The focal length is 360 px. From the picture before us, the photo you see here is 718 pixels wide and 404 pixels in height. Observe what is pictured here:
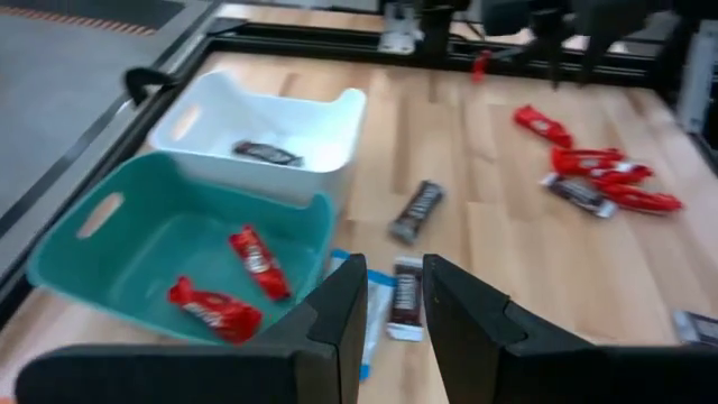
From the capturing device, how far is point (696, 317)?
31.9 centimetres

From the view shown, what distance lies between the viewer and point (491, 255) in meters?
0.367

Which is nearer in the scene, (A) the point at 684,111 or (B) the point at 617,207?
(B) the point at 617,207

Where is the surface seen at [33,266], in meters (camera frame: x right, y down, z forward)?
(-0.232, 0.043, 0.253)

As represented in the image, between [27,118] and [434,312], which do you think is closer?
[434,312]

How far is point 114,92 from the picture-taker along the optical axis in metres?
1.961

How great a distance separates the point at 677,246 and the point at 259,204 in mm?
435

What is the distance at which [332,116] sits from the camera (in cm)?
42.9

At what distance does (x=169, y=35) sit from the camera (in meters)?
2.383

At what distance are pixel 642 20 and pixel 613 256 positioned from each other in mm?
219

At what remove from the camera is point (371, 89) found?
1.803ft

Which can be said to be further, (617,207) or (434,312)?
(617,207)

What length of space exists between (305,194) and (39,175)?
5.967ft

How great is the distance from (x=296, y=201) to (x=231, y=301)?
0.344ft

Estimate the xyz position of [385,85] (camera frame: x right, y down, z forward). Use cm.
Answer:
(3.6, -18.3, 55.5)

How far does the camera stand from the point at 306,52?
0.596 metres

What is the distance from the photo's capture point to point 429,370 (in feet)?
0.967

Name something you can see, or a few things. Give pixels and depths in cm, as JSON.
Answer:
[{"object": "blue-and-white bars", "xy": [381, 302], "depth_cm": 31.9}]
